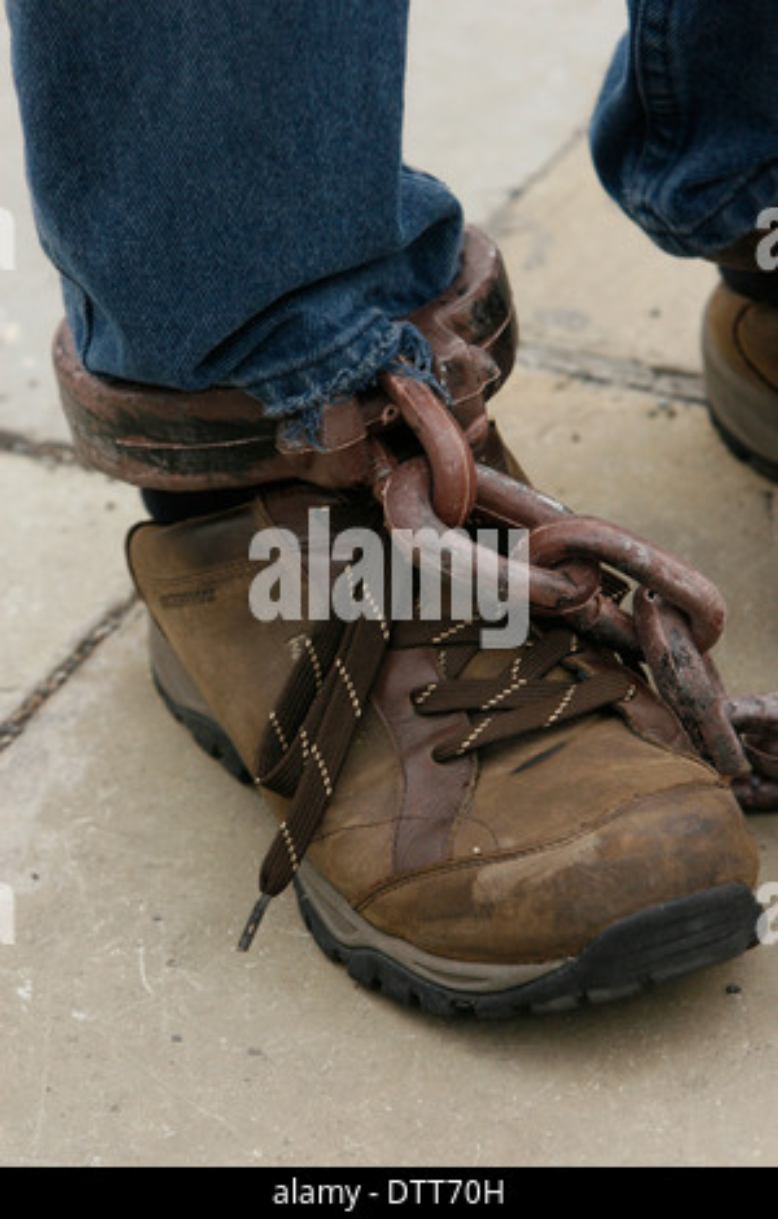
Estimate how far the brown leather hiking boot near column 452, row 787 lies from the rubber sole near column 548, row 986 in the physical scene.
84 millimetres
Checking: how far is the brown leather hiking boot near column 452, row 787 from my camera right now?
859 millimetres
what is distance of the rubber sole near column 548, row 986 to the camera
821 millimetres
